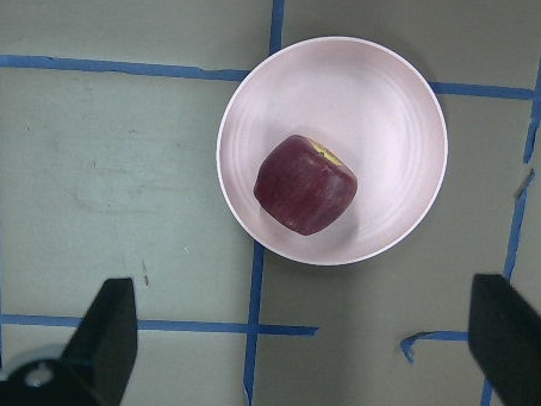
To aim straight at the plate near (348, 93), how far up or down in the end effector's frame should the gripper travel in centimetres? Just the number. Positive means down.
Answer: -2.5
What left-right shift would put the TCP in line with the apple in centimetres? Just the number. Positive means right.
Answer: 1.6
Should the end effector go left or right so it's aligned with the plate?
Answer: right
In the direction the gripper is pointing, how far off is the apple in centimetres? Just the number.
Answer: 25.9
How far forward until the jaws are level with the plate in centimetres? Just the number.
Answer: 33.8
